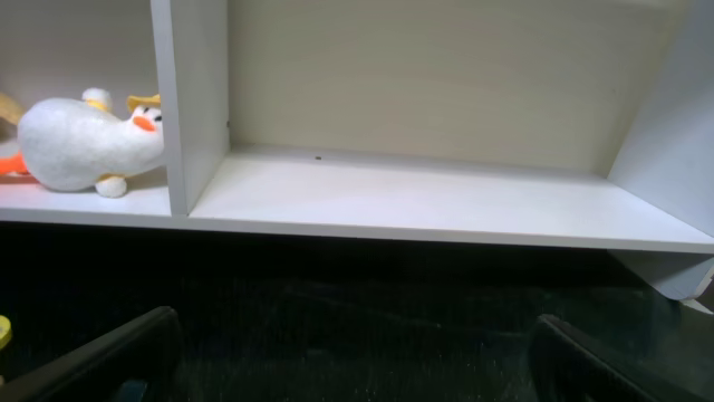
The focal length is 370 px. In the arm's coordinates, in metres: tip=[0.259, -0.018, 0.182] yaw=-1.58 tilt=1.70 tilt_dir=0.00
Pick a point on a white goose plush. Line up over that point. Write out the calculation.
White goose plush: at (83, 144)
Going straight down, the gripper lands: below the picture
Error right in the picture ~ -0.226 m
Error up in the picture ~ 0.183 m
Picture right, in the arm's axes = (cos(yaw), sin(yaw)) = (cos(-1.58), sin(-1.58)) = (-0.009, -1.000)
Picture up, in the arm's axes = (-sin(yaw), cos(yaw)) = (1.000, -0.009)
Move = error right * picture right + error up * picture up = -0.226 * (-0.009, -1.000) + 0.183 * (1.000, -0.009) = (0.185, 0.224) m
Target = tip + move = (0.259, -0.018) + (0.185, 0.224) = (0.444, 0.206) m
Length of the move = sqrt(0.185**2 + 0.224**2) = 0.291 m
Lined up before the move (within 0.02 m)? 0.291 >= 0.02, so no
